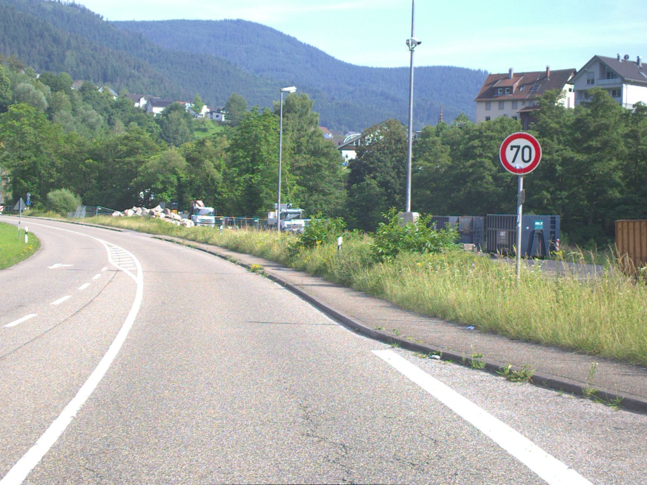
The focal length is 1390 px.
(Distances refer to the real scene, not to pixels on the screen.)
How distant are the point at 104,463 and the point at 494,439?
288cm

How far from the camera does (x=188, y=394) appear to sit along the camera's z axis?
13.3 m

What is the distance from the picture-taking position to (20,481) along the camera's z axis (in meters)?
8.54

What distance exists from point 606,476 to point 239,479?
2.31 meters

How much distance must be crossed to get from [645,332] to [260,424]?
6.13 m

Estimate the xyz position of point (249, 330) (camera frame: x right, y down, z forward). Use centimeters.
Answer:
(-114, 134, 2127)

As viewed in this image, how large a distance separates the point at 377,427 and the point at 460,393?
238cm

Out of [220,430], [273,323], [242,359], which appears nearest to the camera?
[220,430]

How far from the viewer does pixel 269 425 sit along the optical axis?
11099 mm

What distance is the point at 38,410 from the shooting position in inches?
473

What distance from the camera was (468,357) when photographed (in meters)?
15.7

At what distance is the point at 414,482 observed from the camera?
859 cm

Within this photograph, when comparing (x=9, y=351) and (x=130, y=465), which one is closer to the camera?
(x=130, y=465)

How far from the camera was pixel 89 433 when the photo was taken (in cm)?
1081

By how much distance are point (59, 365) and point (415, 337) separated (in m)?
4.99

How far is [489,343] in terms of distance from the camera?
17.6m

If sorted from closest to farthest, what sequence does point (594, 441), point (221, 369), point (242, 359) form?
point (594, 441) → point (221, 369) → point (242, 359)

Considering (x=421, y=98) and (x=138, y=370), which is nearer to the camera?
(x=138, y=370)

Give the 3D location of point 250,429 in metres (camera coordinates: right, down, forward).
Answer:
(-0.58, 1.47, 10.91)

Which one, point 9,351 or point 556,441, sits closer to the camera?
point 556,441

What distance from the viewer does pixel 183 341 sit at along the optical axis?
1932 centimetres

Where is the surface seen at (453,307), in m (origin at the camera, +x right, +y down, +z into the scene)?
(2.02, 1.01, 21.68)

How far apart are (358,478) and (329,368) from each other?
6815 mm
